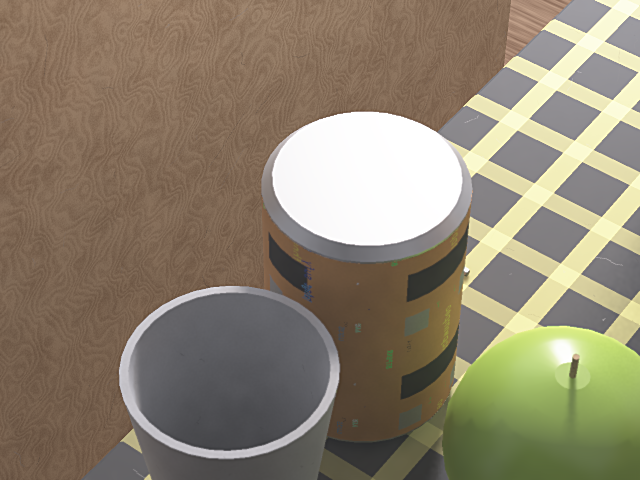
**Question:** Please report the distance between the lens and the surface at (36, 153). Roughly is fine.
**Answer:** 82 centimeters

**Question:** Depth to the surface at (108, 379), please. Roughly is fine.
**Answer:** 98 centimeters

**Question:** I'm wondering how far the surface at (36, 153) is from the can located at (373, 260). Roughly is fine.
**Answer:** 30 centimeters

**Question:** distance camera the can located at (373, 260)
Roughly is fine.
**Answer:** 56 centimeters

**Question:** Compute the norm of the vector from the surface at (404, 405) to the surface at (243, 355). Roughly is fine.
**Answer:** 7 centimeters

